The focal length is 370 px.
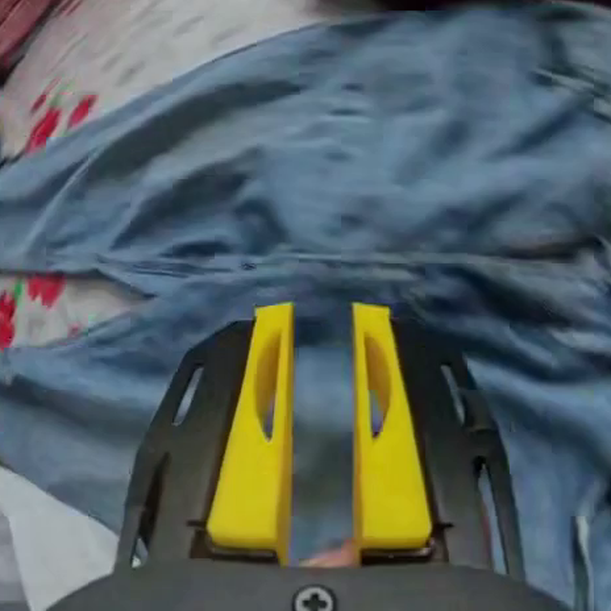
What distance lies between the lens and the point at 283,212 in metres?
0.301

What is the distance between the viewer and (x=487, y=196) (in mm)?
238

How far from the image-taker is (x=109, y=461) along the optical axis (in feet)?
1.063

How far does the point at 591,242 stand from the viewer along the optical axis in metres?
0.204

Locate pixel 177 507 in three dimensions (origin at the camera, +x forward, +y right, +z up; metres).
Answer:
(0.062, -0.024, -0.038)

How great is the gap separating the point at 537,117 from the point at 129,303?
1.340 ft

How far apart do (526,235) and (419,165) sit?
95mm

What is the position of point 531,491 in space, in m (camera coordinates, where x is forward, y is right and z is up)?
(0.185, 0.139, -0.113)

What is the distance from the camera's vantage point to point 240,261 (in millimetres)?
307

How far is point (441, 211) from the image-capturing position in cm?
24.8

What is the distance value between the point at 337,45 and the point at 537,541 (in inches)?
17.45

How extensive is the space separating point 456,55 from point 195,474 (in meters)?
0.362

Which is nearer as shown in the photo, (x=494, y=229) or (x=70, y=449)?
(x=494, y=229)

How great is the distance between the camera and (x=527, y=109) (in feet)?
0.785

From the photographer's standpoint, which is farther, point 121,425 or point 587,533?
point 121,425

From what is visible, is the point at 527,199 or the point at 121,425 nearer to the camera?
the point at 527,199

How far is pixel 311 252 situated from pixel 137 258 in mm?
203

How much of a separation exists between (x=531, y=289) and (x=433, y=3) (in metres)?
0.296

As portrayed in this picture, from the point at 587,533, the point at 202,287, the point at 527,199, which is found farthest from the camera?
the point at 202,287

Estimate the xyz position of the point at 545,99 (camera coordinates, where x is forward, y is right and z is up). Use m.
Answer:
(0.235, 0.191, 0.166)

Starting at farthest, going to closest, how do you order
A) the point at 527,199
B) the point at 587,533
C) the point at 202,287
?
the point at 202,287, the point at 527,199, the point at 587,533

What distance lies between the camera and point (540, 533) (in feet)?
0.572

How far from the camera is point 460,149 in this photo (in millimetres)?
254
